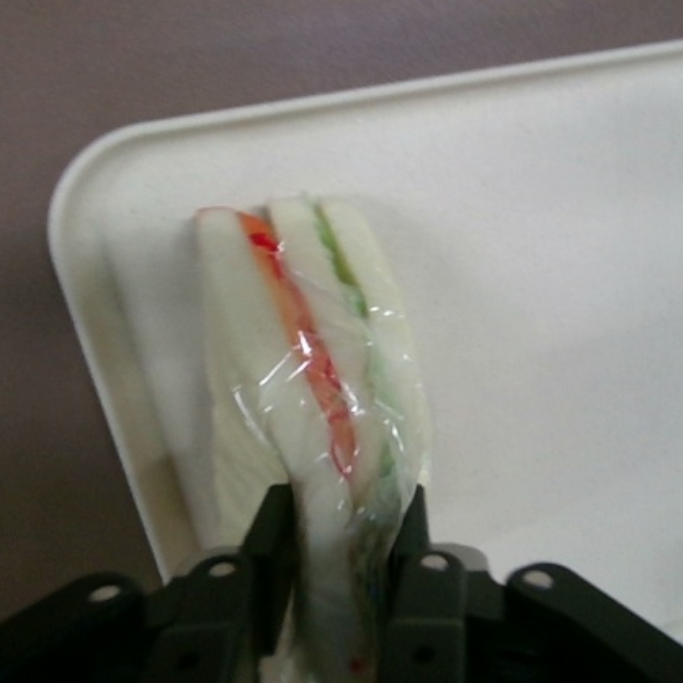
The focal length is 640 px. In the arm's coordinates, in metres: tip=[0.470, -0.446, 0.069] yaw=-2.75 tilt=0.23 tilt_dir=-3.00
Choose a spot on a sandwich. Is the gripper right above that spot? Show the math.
Sandwich: at (314, 391)
Where the gripper would land: (355, 405)
Gap right in the image ≈ -0.017 m
Gap up in the image ≈ 0.037 m
Image right, in the arm's axes = (cos(yaw), sin(yaw)) = (cos(-2.75), sin(-2.75)) = (-0.924, -0.382)
Image up, in the arm's axes = (-sin(yaw), cos(yaw)) = (0.382, -0.924)
Move = gap right * image right + gap up * image up = -0.017 * (-0.924, -0.382) + 0.037 * (0.382, -0.924) = (0.030, -0.028) m
Goal = tip + move = (0.470, -0.446) + (0.030, -0.028) = (0.500, -0.474) m
Distance to move = sqrt(0.030^2 + (-0.028)^2) = 0.041 m
Lined up (within 0.02 m)? 0.041 >= 0.02, so no
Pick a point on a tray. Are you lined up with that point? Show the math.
Tray: at (639, 226)
Where the gripper would land: (355, 405)
Gap right in the image ≈ 0.109 m
Gap up in the image ≈ 0.061 m
Image right, in the arm's axes = (cos(yaw), sin(yaw)) = (cos(-2.75), sin(-2.75)) = (-0.924, -0.382)
Image up, in the arm's axes = (-sin(yaw), cos(yaw)) = (0.382, -0.924)
Move = gap right * image right + gap up * image up = 0.109 * (-0.924, -0.382) + 0.061 * (0.382, -0.924) = (-0.077, -0.098) m
Goal = tip + move = (0.470, -0.446) + (-0.077, -0.098) = (0.393, -0.544) m
Distance to move = sqrt((-0.077)^2 + (-0.098)^2) = 0.125 m
Lined up (within 0.02 m)? 0.125 >= 0.02, so no
